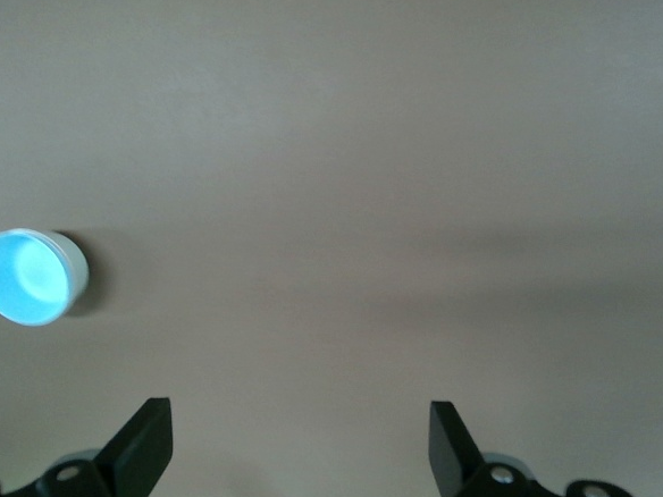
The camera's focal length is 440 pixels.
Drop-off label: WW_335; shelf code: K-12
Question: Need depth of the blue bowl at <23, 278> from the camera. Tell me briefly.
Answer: 22.4 inches or so.

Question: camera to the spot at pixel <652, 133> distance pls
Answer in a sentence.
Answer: Its depth is about 19.2 inches.

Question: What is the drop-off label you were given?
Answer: WW_335

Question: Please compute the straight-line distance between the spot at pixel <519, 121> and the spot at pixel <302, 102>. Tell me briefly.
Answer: 9.9 inches

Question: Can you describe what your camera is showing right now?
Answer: I see a plain greyish surface with a small round cup or bowl, white outside and light blue inside, at the left edge, and my two black gripper fingers at the bottom.

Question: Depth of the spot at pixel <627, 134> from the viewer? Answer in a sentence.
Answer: The camera is 19.3 inches from the spot at pixel <627, 134>.

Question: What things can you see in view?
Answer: A cup or bowl, two black gripper fingers, a plain surface

